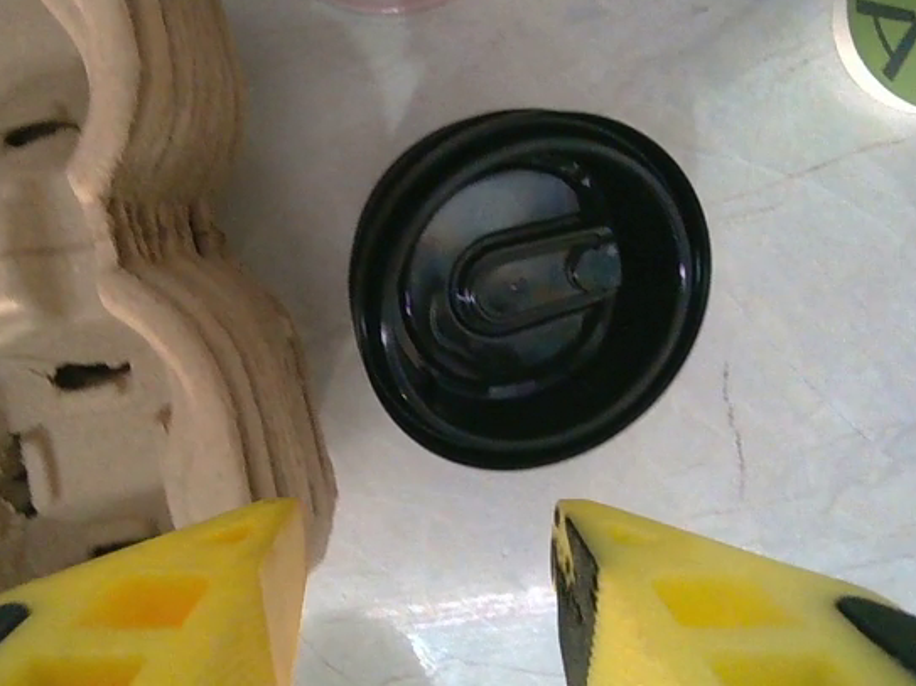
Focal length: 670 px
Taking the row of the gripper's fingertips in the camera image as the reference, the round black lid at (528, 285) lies above it.
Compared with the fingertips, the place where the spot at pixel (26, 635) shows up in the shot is lower.
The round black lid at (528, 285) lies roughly 9.4 cm from the fingertips.
